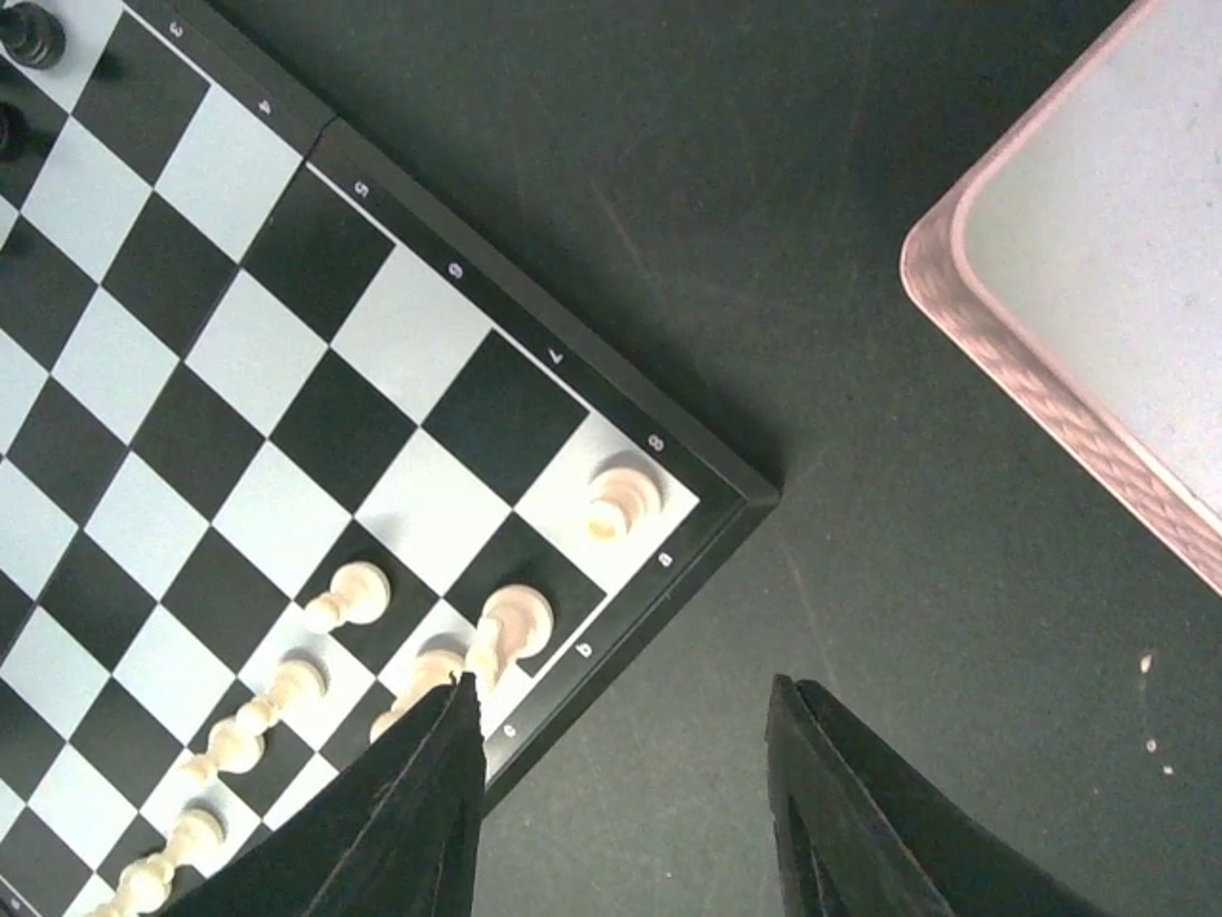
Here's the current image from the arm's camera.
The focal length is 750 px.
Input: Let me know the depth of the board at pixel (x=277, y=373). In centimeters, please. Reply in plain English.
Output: Measured from the camera, the board at pixel (x=277, y=373) is 19.3 centimeters away.
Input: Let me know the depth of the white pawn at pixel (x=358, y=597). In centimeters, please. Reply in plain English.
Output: Measured from the camera, the white pawn at pixel (x=358, y=597) is 19.1 centimeters away.
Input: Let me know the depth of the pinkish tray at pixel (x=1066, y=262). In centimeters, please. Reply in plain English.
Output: Measured from the camera, the pinkish tray at pixel (x=1066, y=262) is 16.1 centimeters away.
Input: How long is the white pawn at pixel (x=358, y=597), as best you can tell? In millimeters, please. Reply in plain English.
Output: The length of the white pawn at pixel (x=358, y=597) is about 21 millimeters.
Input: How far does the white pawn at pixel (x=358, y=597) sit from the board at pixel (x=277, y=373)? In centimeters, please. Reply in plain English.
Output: The direct distance between the board at pixel (x=277, y=373) and the white pawn at pixel (x=358, y=597) works out to 6.1 centimeters.
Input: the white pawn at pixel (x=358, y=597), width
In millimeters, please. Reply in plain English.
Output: A grasp on the white pawn at pixel (x=358, y=597) requires a jaw opening of about 14 millimeters.
